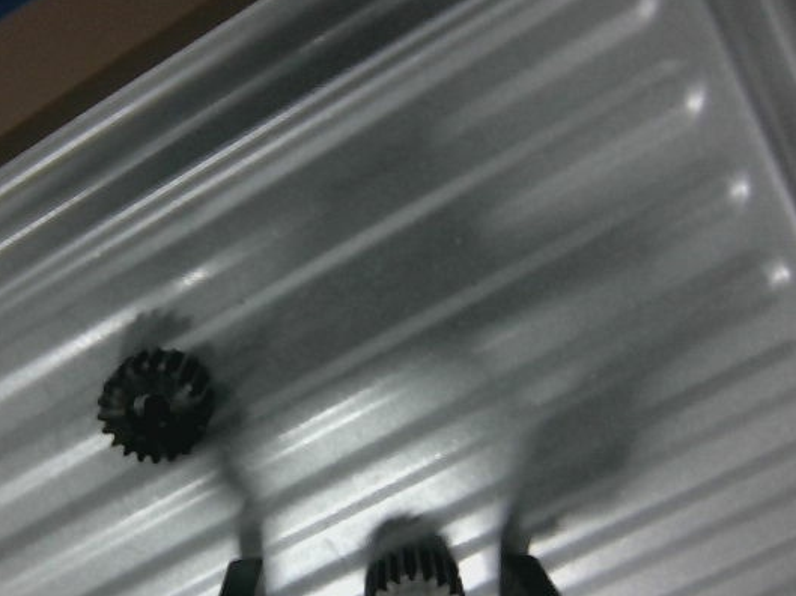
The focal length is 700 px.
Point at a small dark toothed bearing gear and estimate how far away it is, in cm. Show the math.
Location: (157, 396)
Endpoints: (105, 383), (207, 424)
Apparent size = √((207 − 105)² + (424 − 383)²) = 110 px
True size ≈ 2.1 cm
Distance = focal length × true size / apparent size = 700 × 2.1 / 110 = 13.4 cm
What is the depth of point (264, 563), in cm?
15.5
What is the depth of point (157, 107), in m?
0.136
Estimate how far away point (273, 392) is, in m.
0.147
